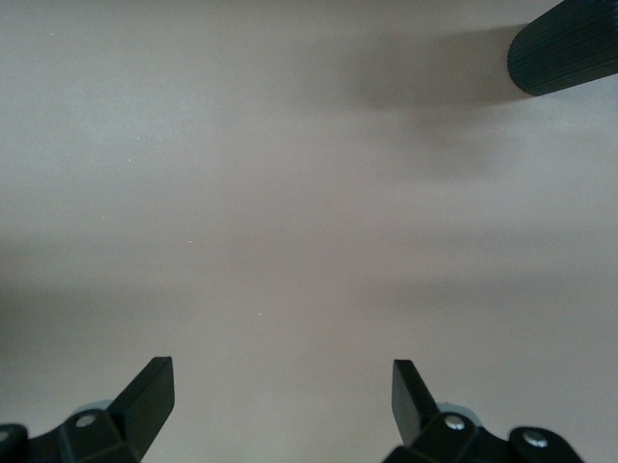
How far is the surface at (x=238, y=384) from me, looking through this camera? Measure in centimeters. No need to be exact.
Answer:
~60 centimeters
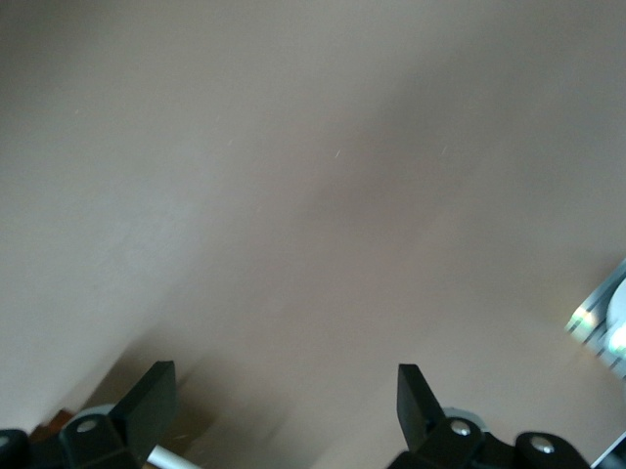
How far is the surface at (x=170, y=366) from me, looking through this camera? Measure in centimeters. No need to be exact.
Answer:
~15 centimeters
